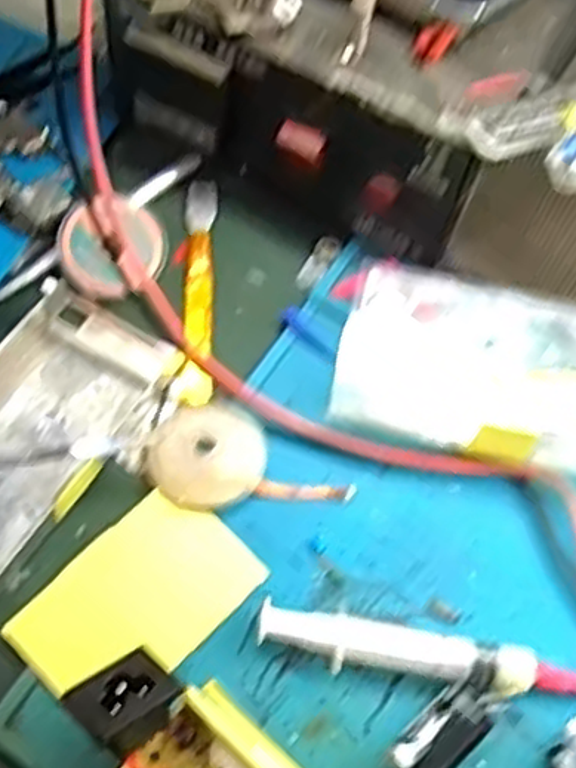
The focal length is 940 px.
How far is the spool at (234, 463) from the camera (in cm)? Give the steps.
Edge pixels: (168, 501), (353, 488)
Physical size ≈ 7.0 cm
Size in the image = √((353 − 168)² + (501 − 488)²) = 185 px
Depth = focal length × physical size ÷ size in the image = 940 × 7.0 ÷ 185 = 35.6 cm
